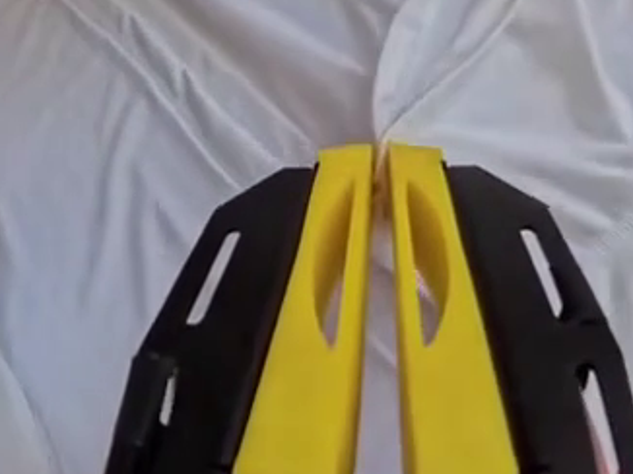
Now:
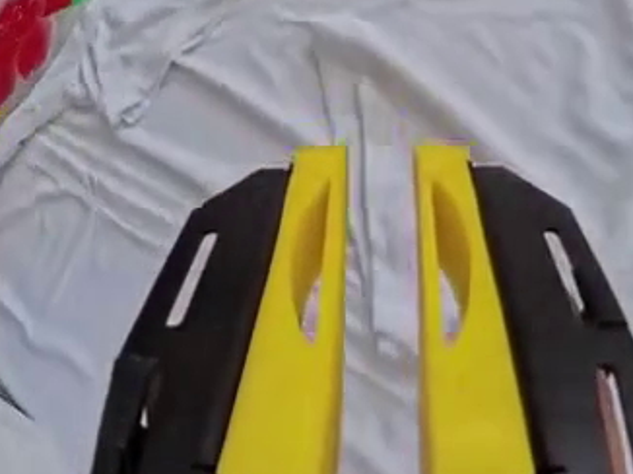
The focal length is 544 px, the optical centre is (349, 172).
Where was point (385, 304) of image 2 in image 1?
hidden
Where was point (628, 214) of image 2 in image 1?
out of view
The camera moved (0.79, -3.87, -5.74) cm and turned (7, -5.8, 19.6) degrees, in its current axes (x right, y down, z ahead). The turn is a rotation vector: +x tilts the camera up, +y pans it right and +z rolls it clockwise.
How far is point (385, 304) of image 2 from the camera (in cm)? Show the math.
Same point in image 1: hidden, so can't triangulate
Depth by eye ≈ 25.9 cm
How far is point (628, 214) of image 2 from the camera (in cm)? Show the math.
Same point in image 1: out of view, so can't triangulate
Depth by eye ≈ 22.2 cm
